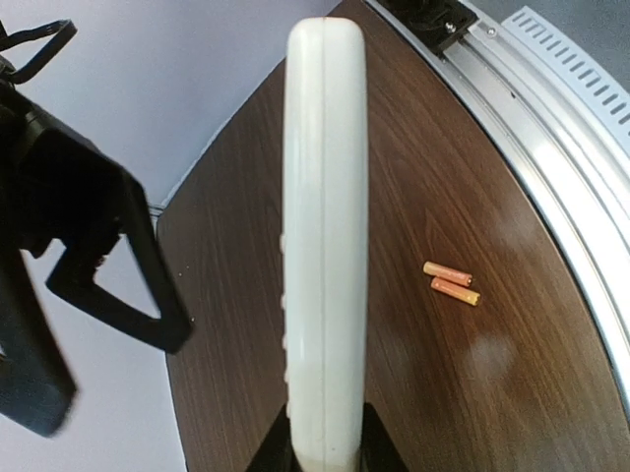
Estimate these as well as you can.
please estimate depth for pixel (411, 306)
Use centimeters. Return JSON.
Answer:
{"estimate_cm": 29.0}
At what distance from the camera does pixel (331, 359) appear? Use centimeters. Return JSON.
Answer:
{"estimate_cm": 6.2}
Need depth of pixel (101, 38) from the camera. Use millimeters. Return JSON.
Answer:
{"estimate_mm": 409}
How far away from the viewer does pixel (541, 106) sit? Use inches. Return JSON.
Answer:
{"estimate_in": 9.0}
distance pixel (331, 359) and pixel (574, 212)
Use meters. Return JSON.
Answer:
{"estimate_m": 0.244}
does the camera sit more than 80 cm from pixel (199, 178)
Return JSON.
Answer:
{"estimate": false}
